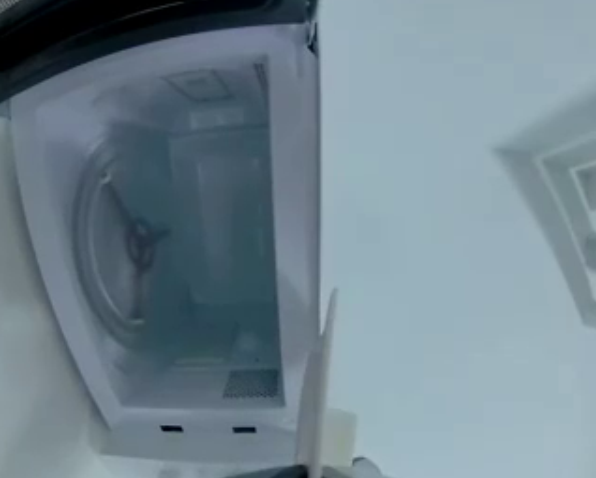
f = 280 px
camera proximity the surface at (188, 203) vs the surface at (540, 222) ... the surface at (188, 203)
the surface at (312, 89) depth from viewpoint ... 18 cm
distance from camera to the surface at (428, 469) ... 63 cm
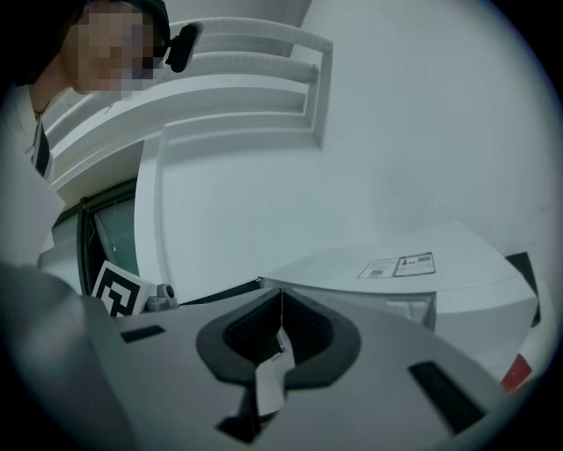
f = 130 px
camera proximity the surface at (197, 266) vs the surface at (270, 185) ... the surface at (197, 266)
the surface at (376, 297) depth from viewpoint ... 11 cm
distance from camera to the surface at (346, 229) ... 72 cm
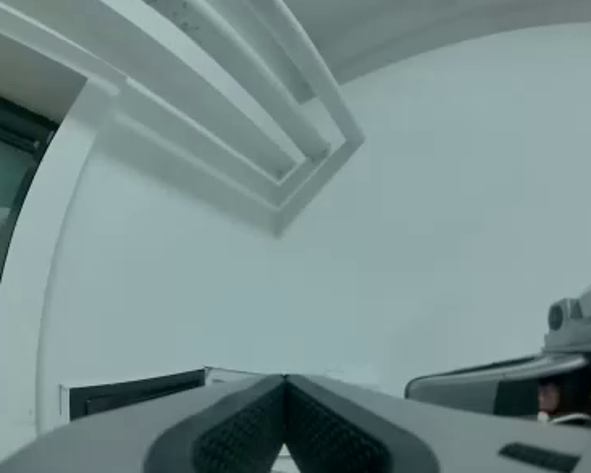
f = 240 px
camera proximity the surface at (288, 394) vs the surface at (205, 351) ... the surface at (288, 394)
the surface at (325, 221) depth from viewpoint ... 116 cm
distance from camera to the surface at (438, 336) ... 73 cm
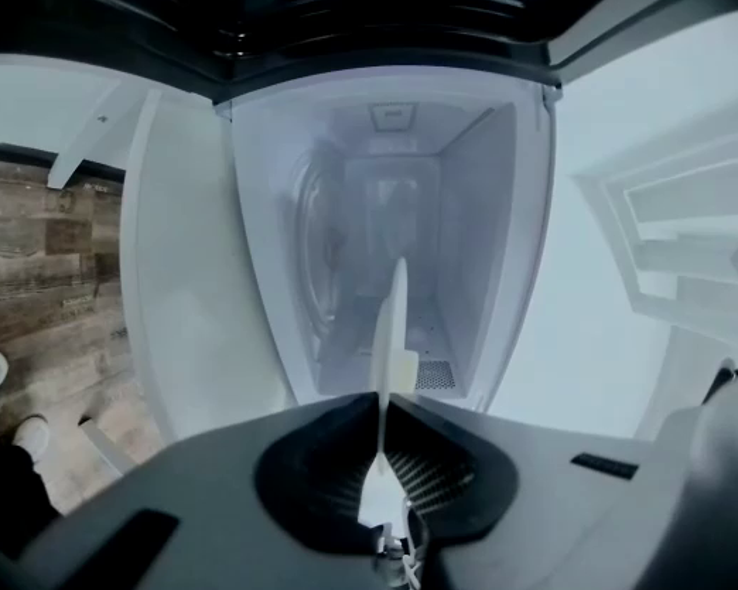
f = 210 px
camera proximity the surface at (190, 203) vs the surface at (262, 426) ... the surface at (262, 426)
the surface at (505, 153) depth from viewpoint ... 12 cm
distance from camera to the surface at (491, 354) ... 18 cm
